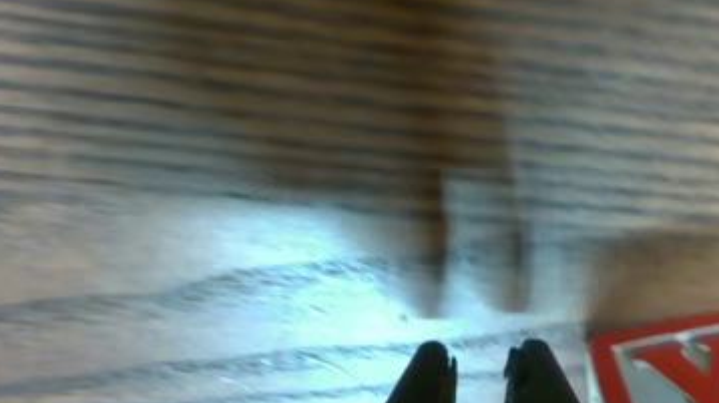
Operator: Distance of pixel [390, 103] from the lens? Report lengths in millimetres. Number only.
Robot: 85
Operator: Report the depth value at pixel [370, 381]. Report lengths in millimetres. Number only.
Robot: 114
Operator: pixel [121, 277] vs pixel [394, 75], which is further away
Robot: pixel [121, 277]
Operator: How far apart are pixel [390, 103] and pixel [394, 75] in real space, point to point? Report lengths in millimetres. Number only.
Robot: 4
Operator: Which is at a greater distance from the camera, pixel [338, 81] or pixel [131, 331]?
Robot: pixel [131, 331]
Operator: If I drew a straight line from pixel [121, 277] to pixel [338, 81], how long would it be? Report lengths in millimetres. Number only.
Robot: 46
